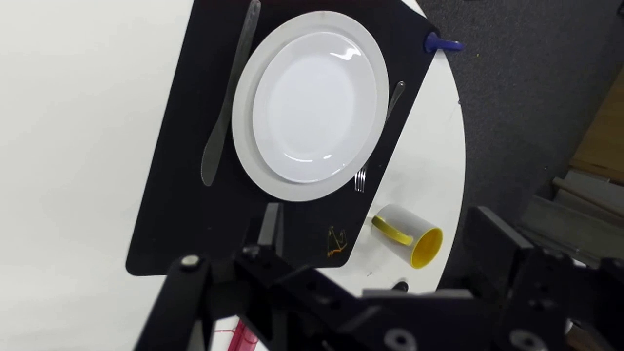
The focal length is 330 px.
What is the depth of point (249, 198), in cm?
44.3
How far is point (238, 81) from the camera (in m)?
0.376
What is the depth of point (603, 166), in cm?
307.9
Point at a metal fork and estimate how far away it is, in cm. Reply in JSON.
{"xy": [360, 176], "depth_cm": 54.3}
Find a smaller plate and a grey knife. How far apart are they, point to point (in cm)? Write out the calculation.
Smaller plate: pixel (315, 101), depth ≈ 43.3 cm
Grey knife: pixel (213, 149), depth ≈ 39.0 cm
Offset across the image ≈ 13.7 cm
Depth offset = 43.3 - 39.0 = 4.3 cm
Total distance = √(offset across the image² + depth offset²) = √(13.7² + 4.3²) = 14.4 cm
